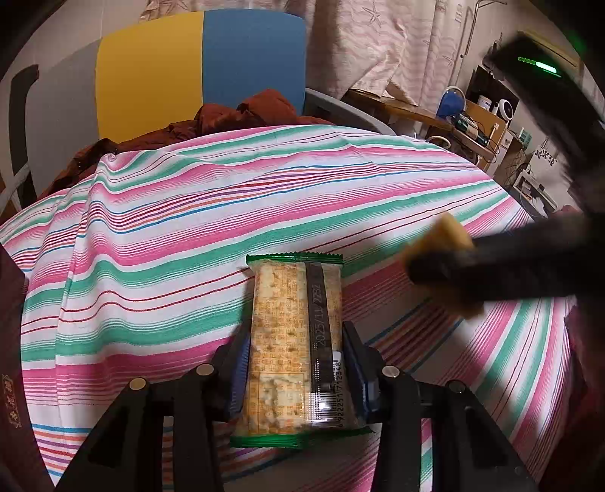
- How far does point <448, 342> lie from the point of view of this shot, in mm?
- 128 mm
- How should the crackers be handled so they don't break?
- Grip gently, without squeezing hard
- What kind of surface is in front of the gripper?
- A striped cloth in pink, green and white
- The cracker packet at <297, 341> vs point <410, 129>, which is nearer the lens?
- The cracker packet at <297, 341>
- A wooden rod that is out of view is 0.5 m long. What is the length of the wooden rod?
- 0.5 m
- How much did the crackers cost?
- I can't tell the price of the crackers from this photo.
